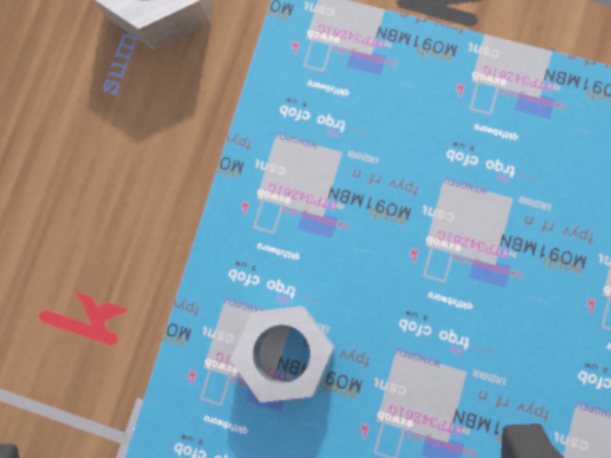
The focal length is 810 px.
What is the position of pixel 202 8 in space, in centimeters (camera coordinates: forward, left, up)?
(28.0, 3.5, 7.6)

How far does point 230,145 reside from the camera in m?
0.257

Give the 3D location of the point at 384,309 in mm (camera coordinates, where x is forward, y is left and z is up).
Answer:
(245, -24, -24)

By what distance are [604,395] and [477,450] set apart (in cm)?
4.1

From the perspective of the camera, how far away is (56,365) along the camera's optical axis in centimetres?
28.0

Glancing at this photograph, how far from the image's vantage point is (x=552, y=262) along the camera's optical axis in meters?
0.242

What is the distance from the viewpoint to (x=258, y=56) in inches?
10.27

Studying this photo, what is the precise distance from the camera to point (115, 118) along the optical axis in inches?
11.47

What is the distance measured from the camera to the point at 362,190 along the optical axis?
251 mm

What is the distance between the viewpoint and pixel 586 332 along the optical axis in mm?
238

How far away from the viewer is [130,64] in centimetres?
29.4
